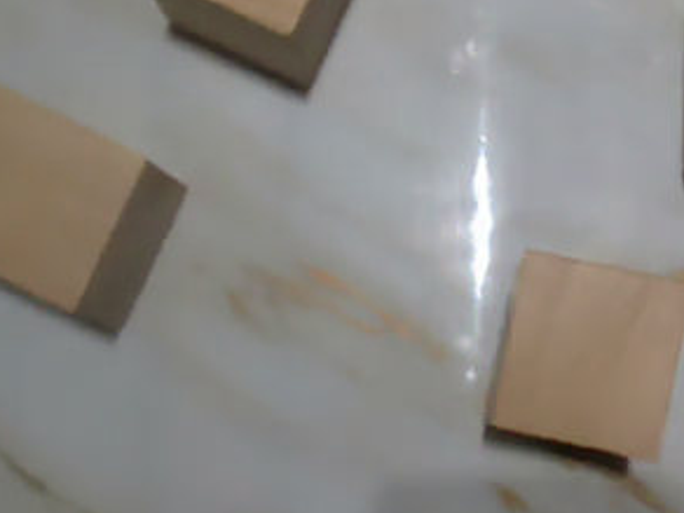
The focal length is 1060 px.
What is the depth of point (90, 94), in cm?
35.0
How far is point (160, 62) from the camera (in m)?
0.350
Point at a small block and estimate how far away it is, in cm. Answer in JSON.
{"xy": [586, 368], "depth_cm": 29.4}
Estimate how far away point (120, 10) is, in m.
0.351
